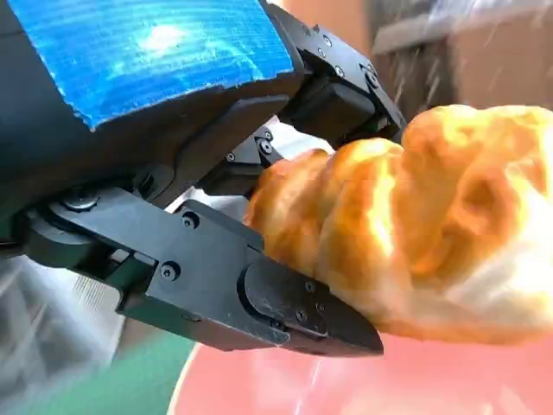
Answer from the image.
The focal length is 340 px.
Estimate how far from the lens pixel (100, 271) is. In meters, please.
Its depth is about 0.070m.
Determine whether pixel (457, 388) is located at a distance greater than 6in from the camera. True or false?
true
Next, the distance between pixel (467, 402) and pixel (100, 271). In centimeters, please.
I'd say 22.1cm.
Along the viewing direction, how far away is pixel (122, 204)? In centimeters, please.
Estimated at 6.6cm.
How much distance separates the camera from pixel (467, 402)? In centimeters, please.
Roughly 19.8cm.
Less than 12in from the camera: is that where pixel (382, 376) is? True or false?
true
